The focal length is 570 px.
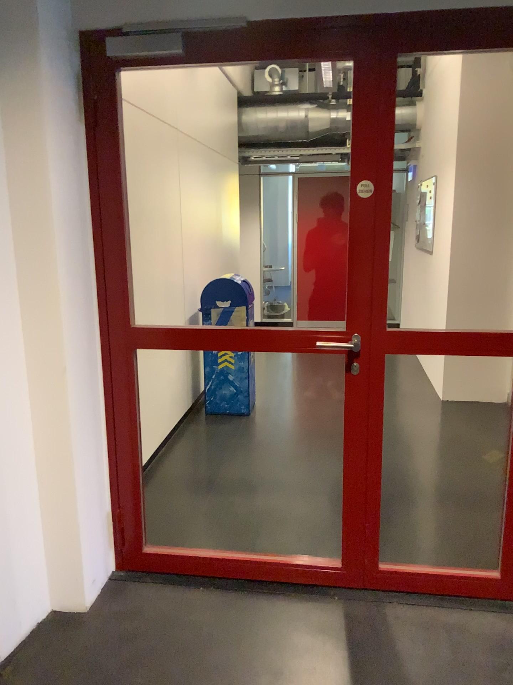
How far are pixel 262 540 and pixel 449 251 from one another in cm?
303

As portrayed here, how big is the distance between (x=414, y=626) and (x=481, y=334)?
1.13 meters

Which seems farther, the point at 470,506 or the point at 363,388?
the point at 470,506

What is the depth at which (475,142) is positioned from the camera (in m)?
4.42

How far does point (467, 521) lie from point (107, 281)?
2105 mm

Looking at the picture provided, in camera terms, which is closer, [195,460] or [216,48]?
[216,48]

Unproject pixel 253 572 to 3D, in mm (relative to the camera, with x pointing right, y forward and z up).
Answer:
(-16, 2408, -982)

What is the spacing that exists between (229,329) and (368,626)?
1249 mm

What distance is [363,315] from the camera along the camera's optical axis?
2.13 metres

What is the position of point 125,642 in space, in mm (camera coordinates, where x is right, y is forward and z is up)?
(-480, 2066, -1095)

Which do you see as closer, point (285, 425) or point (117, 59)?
point (117, 59)

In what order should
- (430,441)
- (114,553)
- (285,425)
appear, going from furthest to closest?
1. (285,425)
2. (430,441)
3. (114,553)

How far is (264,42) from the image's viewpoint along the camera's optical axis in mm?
1979

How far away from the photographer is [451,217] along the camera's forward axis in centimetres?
461

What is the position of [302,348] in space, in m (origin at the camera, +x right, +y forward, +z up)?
(0.17, 2.16, -0.03)

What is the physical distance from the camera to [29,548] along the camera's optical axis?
2.11 metres

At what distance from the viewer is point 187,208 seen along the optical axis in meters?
4.28

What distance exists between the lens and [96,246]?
2219mm

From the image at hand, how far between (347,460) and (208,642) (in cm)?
84

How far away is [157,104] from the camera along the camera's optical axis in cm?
359

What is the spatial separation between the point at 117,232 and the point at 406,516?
1990 millimetres

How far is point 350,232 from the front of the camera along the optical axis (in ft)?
6.93

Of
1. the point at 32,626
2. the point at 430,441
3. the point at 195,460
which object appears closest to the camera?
the point at 32,626
